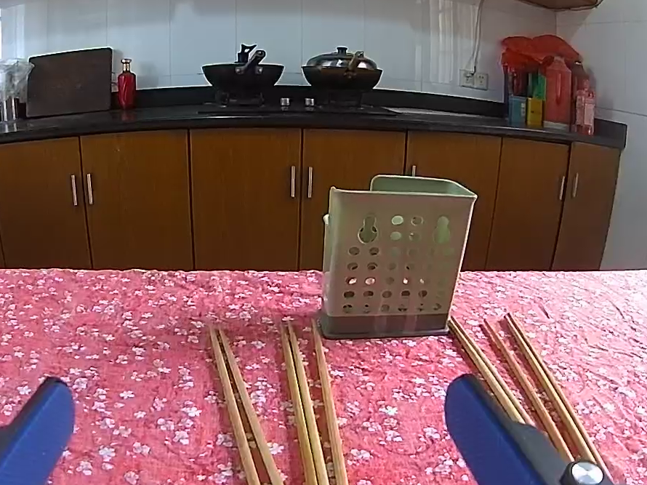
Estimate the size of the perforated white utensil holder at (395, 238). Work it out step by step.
True size ~ 15.8 cm
Edge pixels: (394, 336), (401, 176)
Size in pixels = sqrt((401 - 394)**2 + (336 - 176)**2) = 160 px
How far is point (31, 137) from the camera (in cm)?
138.7
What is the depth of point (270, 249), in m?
1.612
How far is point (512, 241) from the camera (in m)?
1.676
